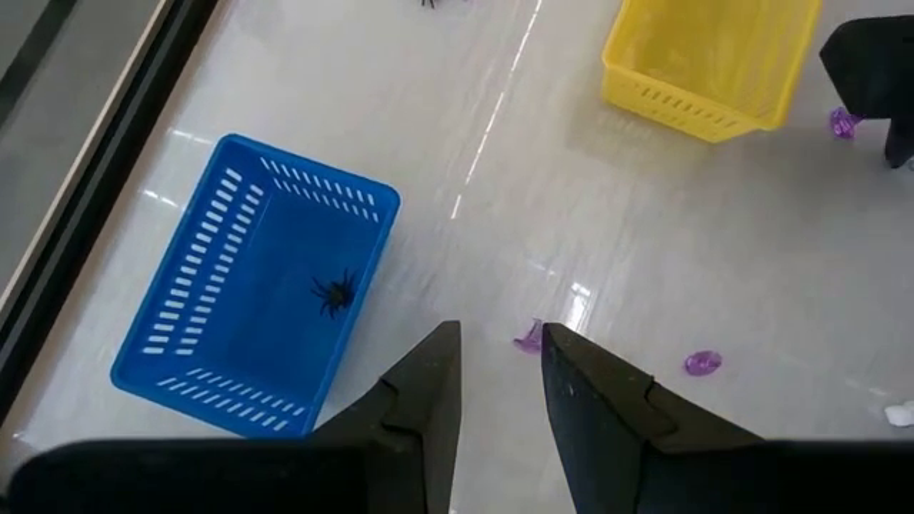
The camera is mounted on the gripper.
Q1. Up-down offset from the TCP line to the blue basket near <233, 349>, per the wrist camera (m)? Leave out the unit. Count down as positive.
A1. 0.101

Q2. For alignment with the black spider near <337, 293>, is a left correction of the hand required?
A2. Yes.

Q3. How much distance separates the camera from the blue basket (m)? Leave out the unit.
A3. 0.300

Q4. How far back from the lens is the black spider near <337, 293> (m)? Leave out the unit.
A4. 0.306

Q5. Is the blue basket further left than the gripper is?
A5. Yes.

